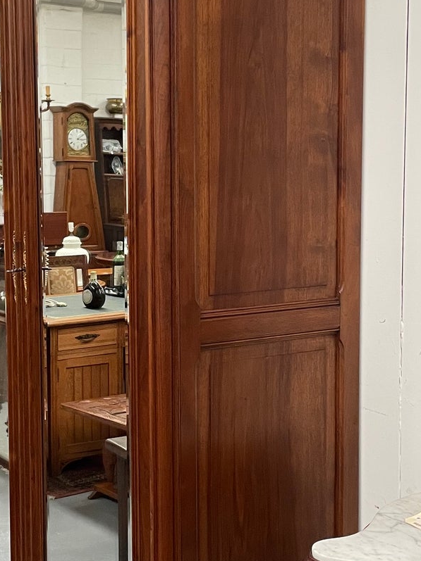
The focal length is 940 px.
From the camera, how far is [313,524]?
200 centimetres

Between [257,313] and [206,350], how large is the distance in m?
0.13

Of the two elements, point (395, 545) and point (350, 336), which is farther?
point (350, 336)

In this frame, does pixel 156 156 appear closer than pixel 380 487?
Yes

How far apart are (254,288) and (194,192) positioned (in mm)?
239

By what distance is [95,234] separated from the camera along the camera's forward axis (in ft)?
6.48

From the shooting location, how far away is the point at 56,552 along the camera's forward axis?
217 cm

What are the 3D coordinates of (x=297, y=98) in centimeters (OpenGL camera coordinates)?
(17, 36, -187)

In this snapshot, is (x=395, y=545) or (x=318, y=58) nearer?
(x=395, y=545)

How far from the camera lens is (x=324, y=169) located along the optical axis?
1.94m

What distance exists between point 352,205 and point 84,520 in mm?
908

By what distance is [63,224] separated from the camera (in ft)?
6.79

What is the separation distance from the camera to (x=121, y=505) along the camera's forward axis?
1.98m

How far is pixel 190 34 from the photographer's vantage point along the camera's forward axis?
1690 mm

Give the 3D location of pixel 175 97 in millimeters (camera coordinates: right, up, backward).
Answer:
(-63, 328, -1684)

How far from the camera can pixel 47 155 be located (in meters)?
2.07

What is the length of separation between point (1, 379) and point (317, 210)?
0.94 metres

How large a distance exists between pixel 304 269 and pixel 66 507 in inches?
30.5

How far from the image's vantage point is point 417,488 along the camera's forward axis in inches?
75.4

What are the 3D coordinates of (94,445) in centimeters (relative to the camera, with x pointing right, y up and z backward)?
(-25, -36, -203)

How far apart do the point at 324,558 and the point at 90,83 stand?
1.04 meters
